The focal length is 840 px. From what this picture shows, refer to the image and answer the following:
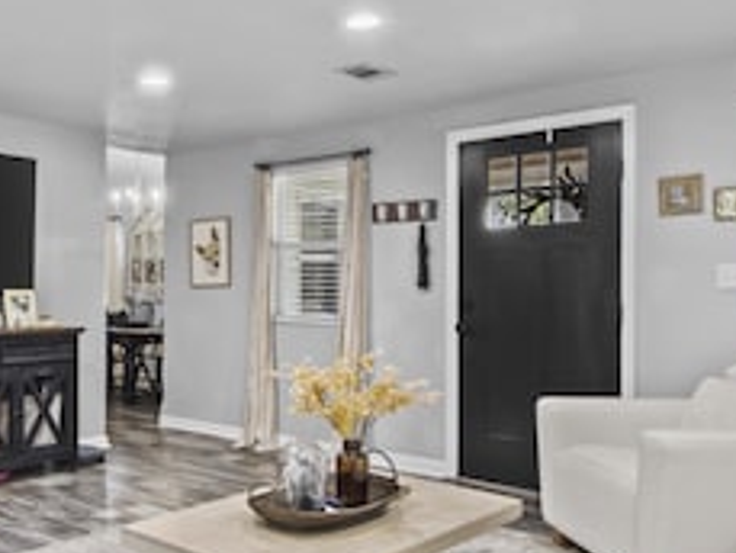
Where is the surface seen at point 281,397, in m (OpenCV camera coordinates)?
(-0.68, 0.87, 6.08)

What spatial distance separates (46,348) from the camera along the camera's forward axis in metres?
4.89

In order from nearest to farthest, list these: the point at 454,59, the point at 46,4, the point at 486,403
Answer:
the point at 46,4
the point at 454,59
the point at 486,403

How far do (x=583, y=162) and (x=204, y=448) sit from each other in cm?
306

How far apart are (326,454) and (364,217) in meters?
3.22

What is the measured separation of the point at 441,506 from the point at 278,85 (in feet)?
9.04

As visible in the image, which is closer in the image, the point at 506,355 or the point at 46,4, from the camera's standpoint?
the point at 46,4

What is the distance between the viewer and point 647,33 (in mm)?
4173

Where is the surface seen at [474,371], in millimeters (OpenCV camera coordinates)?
(553, 570, 5272)

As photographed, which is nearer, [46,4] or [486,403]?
[46,4]

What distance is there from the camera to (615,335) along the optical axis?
4.88 m

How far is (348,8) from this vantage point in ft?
11.5

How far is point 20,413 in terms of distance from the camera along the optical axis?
469 centimetres

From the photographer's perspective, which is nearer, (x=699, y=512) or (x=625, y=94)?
(x=699, y=512)

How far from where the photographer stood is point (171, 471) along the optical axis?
16.7 ft

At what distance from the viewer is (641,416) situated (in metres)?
4.16

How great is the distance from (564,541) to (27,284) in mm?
3459

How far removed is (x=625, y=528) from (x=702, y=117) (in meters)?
2.23

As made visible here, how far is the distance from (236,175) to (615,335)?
288cm

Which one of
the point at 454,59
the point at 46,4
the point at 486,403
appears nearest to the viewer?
the point at 46,4

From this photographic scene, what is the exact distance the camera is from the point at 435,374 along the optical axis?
544cm

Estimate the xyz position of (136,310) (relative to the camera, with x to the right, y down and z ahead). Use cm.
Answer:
(-271, 39, 935)

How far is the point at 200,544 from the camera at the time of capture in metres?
2.17
